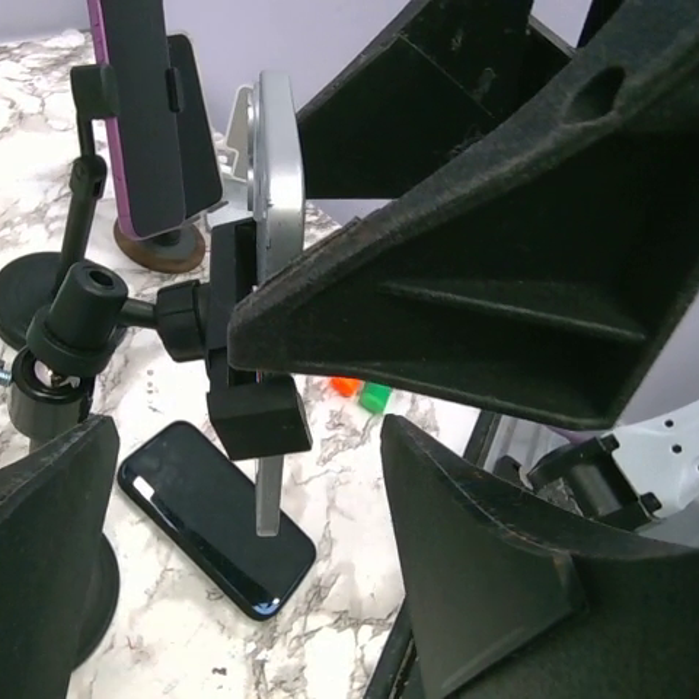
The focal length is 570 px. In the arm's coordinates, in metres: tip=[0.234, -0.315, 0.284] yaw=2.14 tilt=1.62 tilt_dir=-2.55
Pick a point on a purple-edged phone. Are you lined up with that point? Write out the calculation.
Purple-edged phone: at (128, 28)
Where the gripper would land if lowered vertically: (248, 428)
Error right in the image ≈ -0.072 m
Error up in the image ≈ 0.251 m
Image right, in the arm's axes = (cos(yaw), sin(yaw)) = (cos(2.14), sin(2.14)) = (-0.539, 0.842)
Image up, in the arm's axes = (-sin(yaw), cos(yaw)) = (-0.842, -0.539)
Move = error right × image right + error up × image up = -0.072 × (-0.539, 0.842) + 0.251 × (-0.842, -0.539) = (-0.173, -0.196) m
Target = tip + move = (0.234, -0.315) + (-0.173, -0.196) = (0.061, -0.511) m
Distance to move = √((-0.173)² + (-0.196)²) = 0.261 m
Lined up (within 0.02 m)? 0.261 ≥ 0.02, so no
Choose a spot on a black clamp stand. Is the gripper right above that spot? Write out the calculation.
Black clamp stand: at (25, 287)
Where the gripper would land if lowered vertically: (248, 428)
Error right in the image ≈ -0.108 m
Error up in the image ≈ 0.264 m
Image right, in the arm's axes = (cos(yaw), sin(yaw)) = (cos(2.14), sin(2.14)) = (-0.539, 0.842)
Image up, in the arm's axes = (-sin(yaw), cos(yaw)) = (-0.842, -0.539)
Move = error right × image right + error up × image up = -0.108 × (-0.539, 0.842) + 0.264 × (-0.842, -0.539) = (-0.164, -0.233) m
Target = tip + move = (0.234, -0.315) + (-0.164, -0.233) = (0.070, -0.548) m
Distance to move = √((-0.164)² + (-0.233)²) = 0.285 m
Lined up (within 0.02 m)? 0.285 ≥ 0.02, so no
